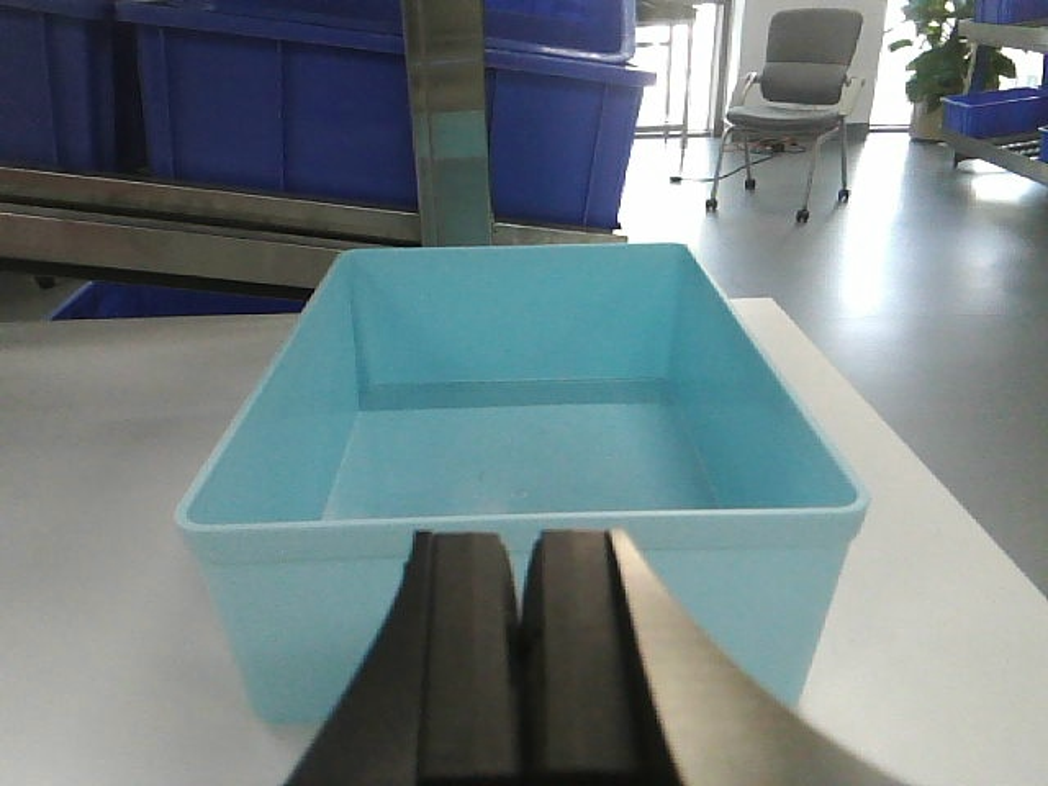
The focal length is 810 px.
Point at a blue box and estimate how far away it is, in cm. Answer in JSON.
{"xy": [518, 392], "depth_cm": 58.1}
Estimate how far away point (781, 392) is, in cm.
36.1
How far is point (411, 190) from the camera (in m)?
0.782
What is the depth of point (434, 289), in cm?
56.4
